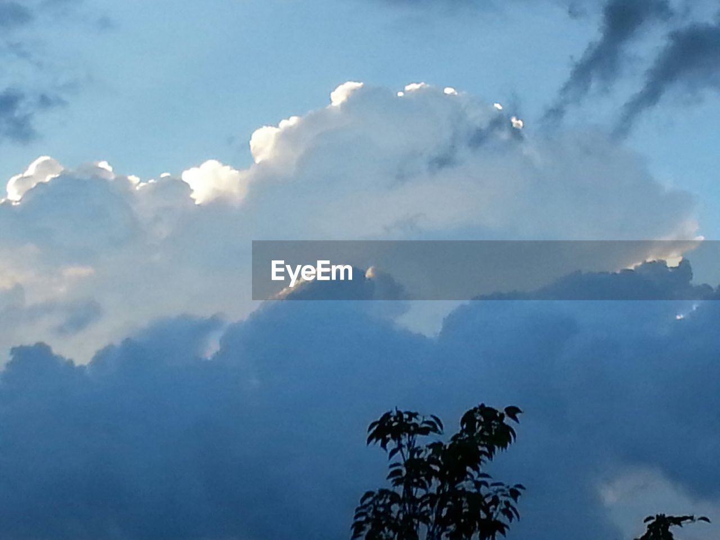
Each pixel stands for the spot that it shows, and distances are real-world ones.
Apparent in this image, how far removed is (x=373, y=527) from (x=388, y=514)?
0.68m

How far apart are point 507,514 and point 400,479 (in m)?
3.69

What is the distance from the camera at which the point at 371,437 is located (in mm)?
31516

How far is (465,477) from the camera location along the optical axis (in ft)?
98.7

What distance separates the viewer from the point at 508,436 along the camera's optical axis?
28.5m

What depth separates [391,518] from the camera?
32438 mm

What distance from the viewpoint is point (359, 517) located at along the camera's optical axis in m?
33.4

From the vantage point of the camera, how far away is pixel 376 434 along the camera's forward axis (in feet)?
104

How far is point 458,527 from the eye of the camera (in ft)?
99.1

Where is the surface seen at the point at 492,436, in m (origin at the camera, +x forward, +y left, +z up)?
(28.38, -3.77, -4.75)

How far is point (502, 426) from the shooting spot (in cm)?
2869

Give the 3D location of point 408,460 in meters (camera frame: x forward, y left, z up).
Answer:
(31.41, -1.53, -6.02)

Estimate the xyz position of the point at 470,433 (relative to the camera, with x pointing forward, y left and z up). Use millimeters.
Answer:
(29125, -3230, -4776)

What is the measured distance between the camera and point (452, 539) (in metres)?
30.5
